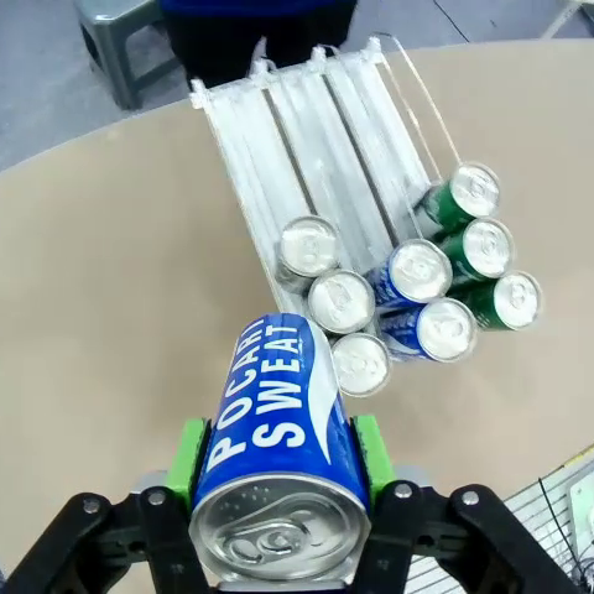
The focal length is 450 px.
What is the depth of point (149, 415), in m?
0.46
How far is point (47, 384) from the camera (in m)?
0.46
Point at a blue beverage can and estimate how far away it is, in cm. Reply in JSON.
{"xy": [282, 494], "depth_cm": 9.9}
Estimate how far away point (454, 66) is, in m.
0.53
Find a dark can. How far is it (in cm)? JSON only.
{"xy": [505, 303], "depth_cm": 34.8}
